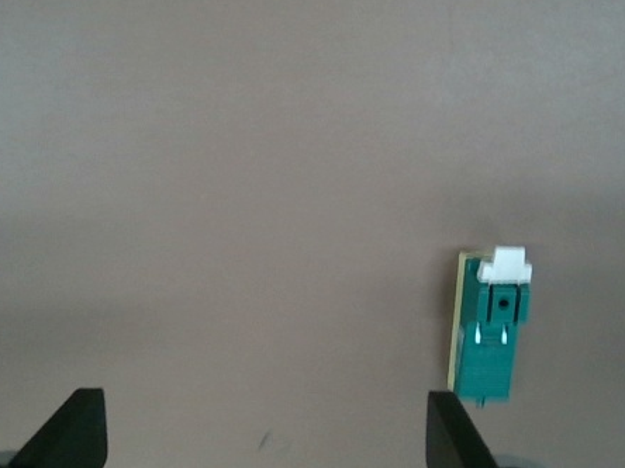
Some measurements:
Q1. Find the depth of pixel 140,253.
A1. That's 44.2 cm.

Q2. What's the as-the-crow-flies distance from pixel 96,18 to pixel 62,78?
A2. 5.3 cm or so.

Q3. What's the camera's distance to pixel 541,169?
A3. I'd say 45.9 cm.

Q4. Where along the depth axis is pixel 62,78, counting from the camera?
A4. Maybe 41.4 cm.

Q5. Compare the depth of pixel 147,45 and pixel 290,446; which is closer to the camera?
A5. That would be pixel 147,45.

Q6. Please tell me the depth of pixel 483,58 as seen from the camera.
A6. Approximately 43.8 cm.

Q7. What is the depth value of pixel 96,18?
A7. Depth: 40.8 cm.

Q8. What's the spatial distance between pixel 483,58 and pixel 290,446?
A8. Around 36.6 cm.

